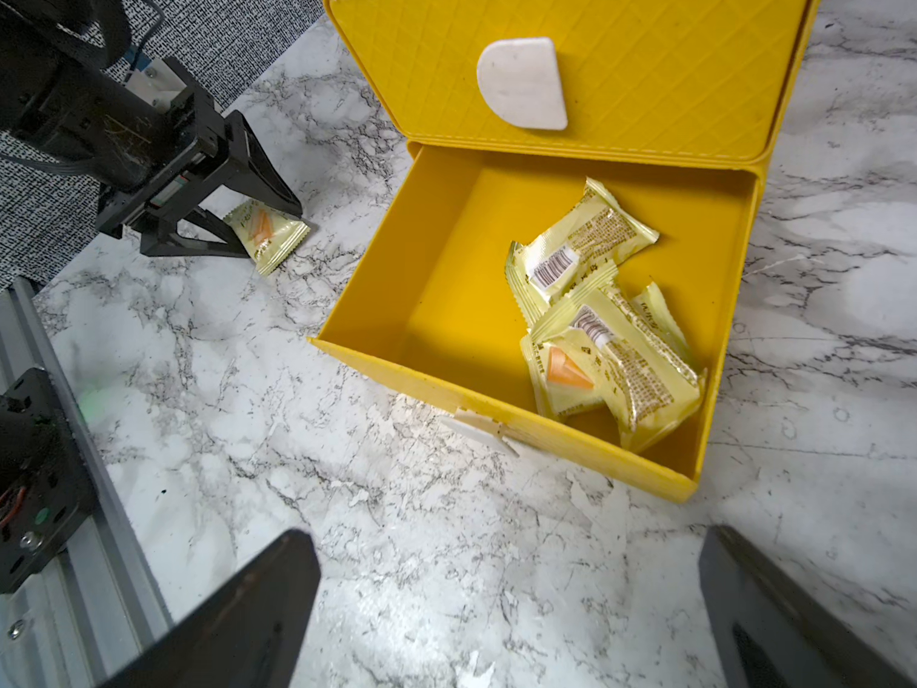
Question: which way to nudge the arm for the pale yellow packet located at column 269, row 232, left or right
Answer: Left.

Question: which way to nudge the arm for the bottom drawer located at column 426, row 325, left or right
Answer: Left.

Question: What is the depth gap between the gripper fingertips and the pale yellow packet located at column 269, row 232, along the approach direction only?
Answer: 28.1 cm.

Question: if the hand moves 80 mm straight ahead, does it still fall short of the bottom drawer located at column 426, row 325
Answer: Yes.

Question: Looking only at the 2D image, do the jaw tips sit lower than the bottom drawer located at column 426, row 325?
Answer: Yes.

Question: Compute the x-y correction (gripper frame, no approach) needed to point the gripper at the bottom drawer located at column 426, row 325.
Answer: Left by 5.5 cm; down by 3.5 cm.

